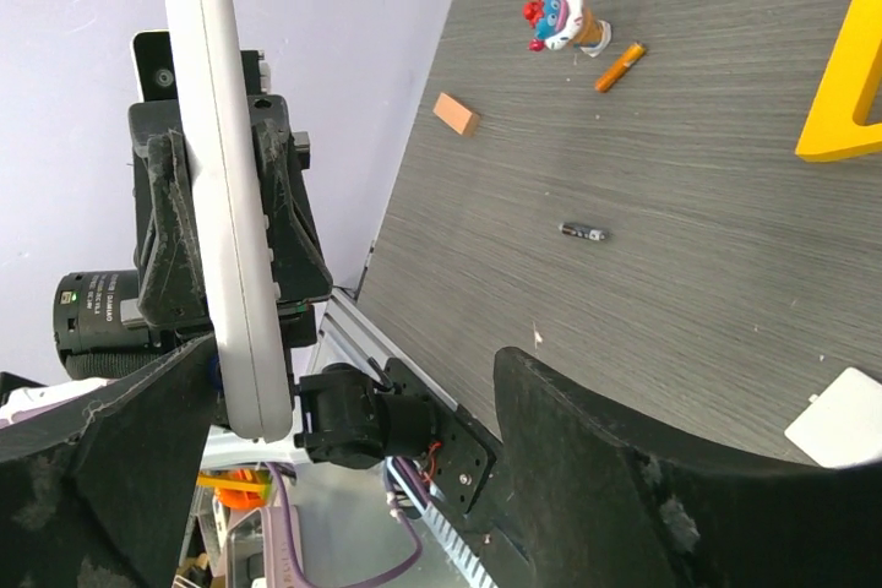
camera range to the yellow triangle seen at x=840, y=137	11 inches
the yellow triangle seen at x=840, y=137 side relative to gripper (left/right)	Right
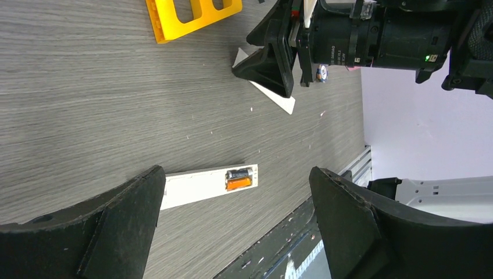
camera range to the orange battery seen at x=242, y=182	12 inches
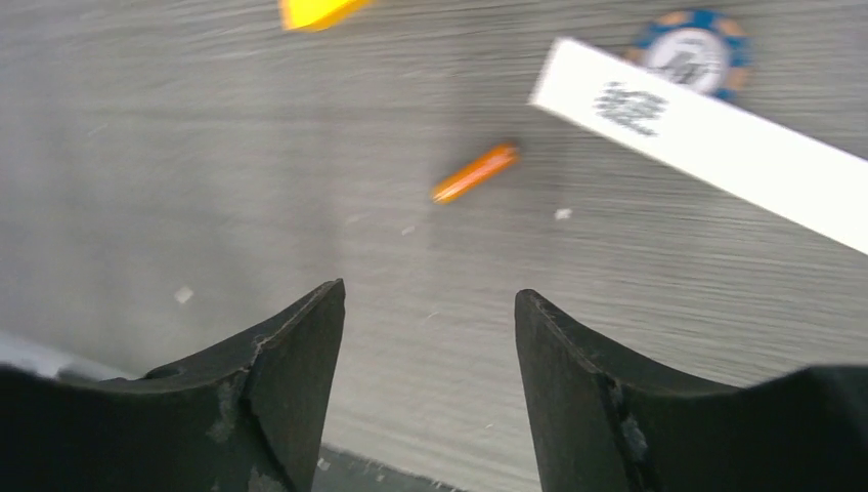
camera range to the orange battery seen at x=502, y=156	8 inches
